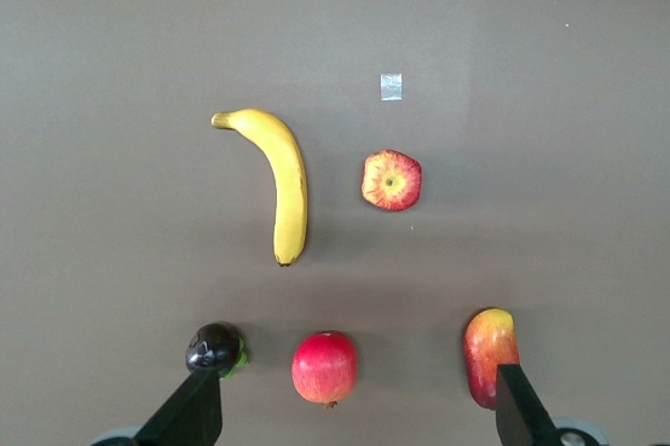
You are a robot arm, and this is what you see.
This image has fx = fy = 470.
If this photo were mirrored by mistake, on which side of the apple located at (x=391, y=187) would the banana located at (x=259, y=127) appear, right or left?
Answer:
right
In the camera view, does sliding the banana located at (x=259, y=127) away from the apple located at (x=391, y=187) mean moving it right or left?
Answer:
left
